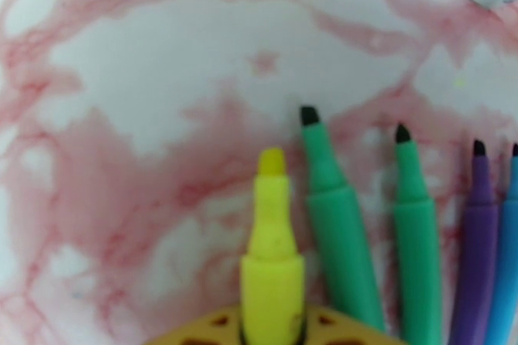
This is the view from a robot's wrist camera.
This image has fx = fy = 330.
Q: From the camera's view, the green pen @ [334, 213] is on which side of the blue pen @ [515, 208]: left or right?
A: left
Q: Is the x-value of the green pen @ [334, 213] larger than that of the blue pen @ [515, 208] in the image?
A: no
